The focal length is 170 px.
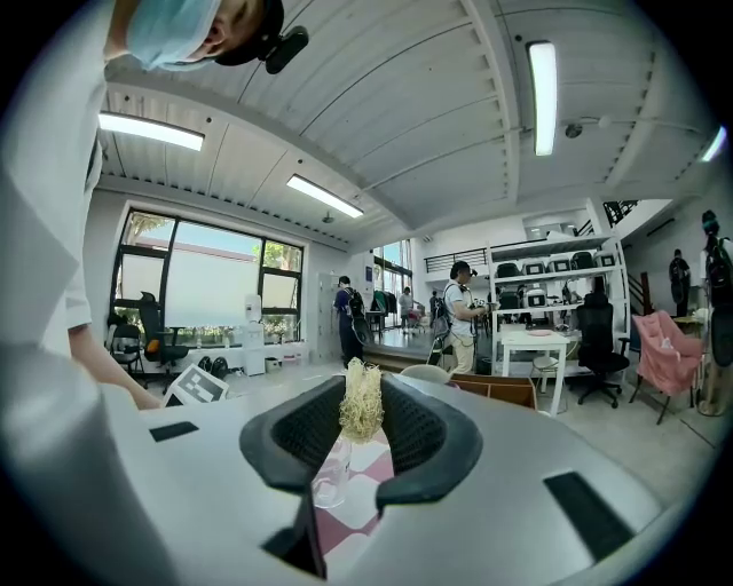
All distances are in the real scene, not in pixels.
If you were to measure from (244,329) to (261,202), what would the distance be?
7.084ft

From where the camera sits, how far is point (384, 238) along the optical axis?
3.788 metres

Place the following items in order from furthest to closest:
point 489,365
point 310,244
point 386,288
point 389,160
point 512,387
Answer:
point 386,288 → point 310,244 → point 489,365 → point 389,160 → point 512,387

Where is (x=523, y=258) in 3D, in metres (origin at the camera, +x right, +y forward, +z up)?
(2.457, 2.086, 0.495)

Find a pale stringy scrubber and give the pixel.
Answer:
(363, 404)

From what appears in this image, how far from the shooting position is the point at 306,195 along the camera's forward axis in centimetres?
249.8

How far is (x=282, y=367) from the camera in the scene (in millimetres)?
2883

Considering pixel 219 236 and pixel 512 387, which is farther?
pixel 219 236

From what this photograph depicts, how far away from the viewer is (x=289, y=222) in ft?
10.775

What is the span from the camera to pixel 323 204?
109.34 inches

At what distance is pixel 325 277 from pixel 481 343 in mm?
3215

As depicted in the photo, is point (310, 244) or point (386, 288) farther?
point (386, 288)

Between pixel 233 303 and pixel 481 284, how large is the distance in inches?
355.30

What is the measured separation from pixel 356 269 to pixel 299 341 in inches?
95.47

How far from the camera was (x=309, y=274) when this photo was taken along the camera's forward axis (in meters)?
3.718

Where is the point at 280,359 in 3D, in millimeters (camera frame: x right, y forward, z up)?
(-1556, 2889, -1291)

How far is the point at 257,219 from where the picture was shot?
2.794 meters

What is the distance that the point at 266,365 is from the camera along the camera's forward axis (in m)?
2.675
